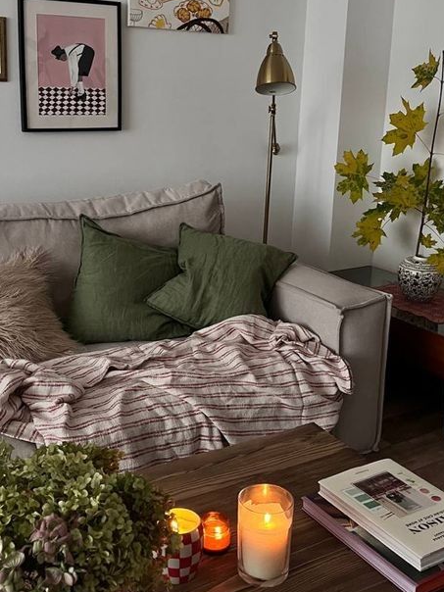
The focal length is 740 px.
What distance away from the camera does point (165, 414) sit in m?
2.08

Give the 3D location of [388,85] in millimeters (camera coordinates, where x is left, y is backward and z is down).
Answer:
(-797, -3471, -1005)

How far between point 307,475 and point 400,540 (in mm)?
340

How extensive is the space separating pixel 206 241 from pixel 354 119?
3.72ft

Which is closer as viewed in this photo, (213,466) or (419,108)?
(213,466)

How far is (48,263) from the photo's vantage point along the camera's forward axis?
8.52 feet

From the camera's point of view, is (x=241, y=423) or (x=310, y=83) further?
(x=310, y=83)

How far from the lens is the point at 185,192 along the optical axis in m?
2.94

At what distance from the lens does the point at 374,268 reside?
3.63 metres

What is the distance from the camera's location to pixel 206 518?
4.73ft

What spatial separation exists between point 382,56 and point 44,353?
7.03ft

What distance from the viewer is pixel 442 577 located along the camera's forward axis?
133 cm

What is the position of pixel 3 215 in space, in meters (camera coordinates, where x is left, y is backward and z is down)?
(0.77, -2.59, -0.29)

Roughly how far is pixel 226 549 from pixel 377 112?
2.56 m

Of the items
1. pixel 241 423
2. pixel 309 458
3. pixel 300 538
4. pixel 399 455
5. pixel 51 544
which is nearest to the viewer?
pixel 51 544

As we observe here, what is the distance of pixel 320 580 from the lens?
53.0 inches

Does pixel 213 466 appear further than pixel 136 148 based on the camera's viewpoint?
No

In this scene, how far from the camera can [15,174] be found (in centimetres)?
292

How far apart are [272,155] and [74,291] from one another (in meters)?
1.25

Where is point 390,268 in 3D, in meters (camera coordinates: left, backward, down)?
(-0.82, -3.62, -0.14)

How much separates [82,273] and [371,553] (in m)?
1.53

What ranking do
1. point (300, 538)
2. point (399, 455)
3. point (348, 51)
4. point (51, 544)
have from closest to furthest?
point (51, 544)
point (300, 538)
point (399, 455)
point (348, 51)

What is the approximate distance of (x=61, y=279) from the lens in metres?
2.65
